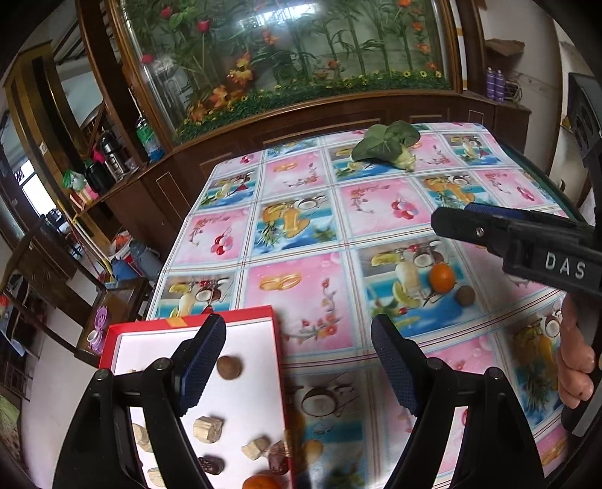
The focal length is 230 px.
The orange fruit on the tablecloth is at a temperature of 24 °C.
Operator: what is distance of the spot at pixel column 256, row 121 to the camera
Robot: 1064 mm
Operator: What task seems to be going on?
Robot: Sorting small food items, apparently using a tray.
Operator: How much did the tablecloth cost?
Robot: Can't tell from the photo.
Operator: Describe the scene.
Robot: A gripper marked DAS is held over a table covered with a colorful fruit-patterned cloth. A red-rimmed white tray with small items sits at the near left, while an orange fruit, a small brown round object and some green leaves lie on the cloth. Behind the table is a curved wooden frame with a glass panel showing plants and flowers.
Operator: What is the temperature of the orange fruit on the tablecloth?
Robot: The orange fruit on the tablecloth is at 24 °C.
